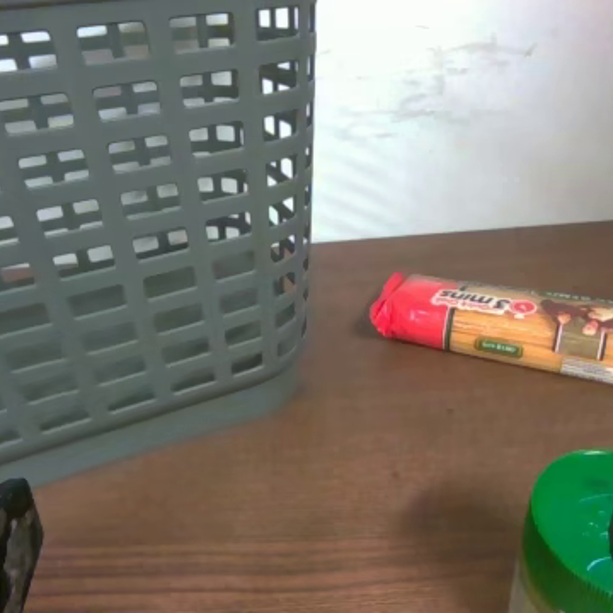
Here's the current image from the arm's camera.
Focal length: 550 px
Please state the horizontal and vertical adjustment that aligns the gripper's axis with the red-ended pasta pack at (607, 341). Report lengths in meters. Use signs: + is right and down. (+0.185, +0.105)
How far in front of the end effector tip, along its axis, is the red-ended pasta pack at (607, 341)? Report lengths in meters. 0.257
